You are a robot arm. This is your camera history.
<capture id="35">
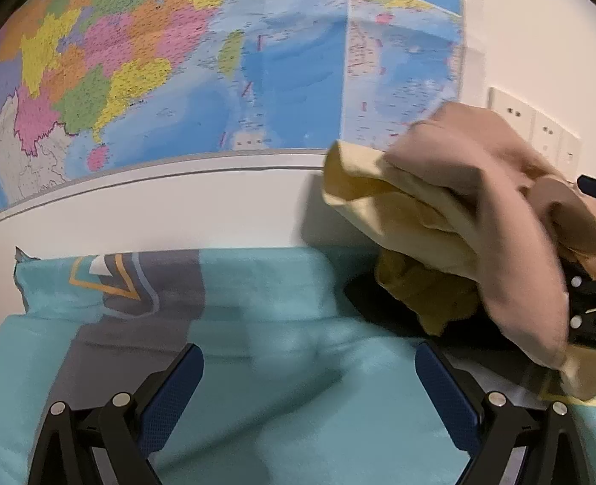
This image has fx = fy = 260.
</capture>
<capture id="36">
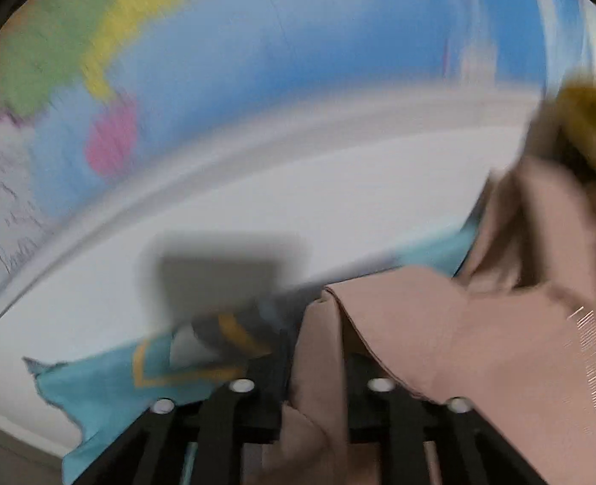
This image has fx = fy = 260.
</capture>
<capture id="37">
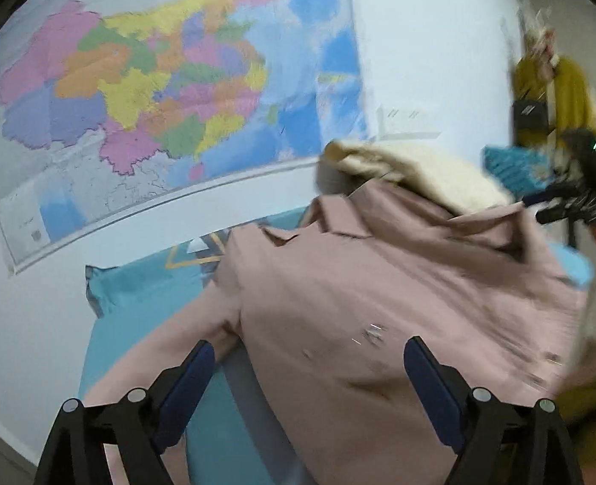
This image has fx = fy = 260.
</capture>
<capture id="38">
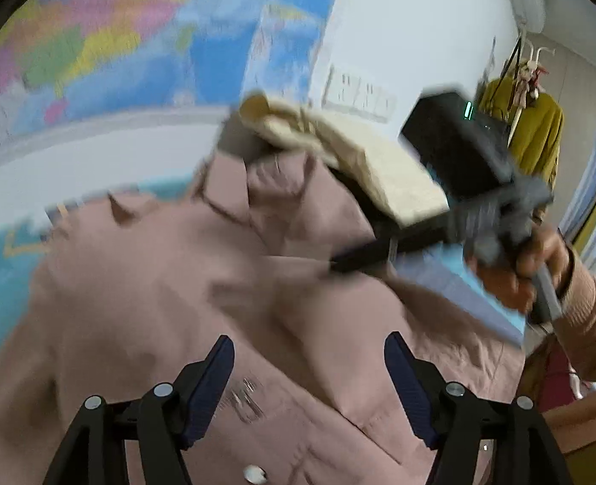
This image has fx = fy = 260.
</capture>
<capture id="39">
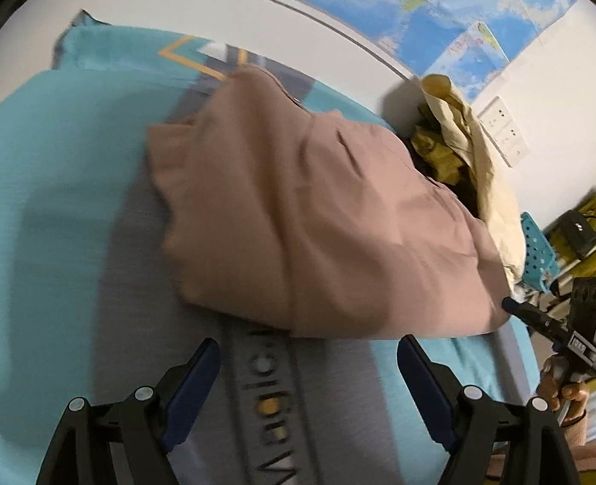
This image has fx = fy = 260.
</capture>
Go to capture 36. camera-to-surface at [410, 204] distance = 5.4 in
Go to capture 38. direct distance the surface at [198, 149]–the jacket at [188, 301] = 9.7 in
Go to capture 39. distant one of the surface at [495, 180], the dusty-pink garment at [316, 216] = The surface at [495, 180]
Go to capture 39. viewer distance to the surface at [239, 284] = 4.4 in
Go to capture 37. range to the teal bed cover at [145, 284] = 17.6 in
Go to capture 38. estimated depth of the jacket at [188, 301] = 7.4 in
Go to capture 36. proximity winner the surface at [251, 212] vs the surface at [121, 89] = The surface at [121, 89]
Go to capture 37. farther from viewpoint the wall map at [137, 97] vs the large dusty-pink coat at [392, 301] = The wall map
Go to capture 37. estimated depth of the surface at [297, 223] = 22.0 in
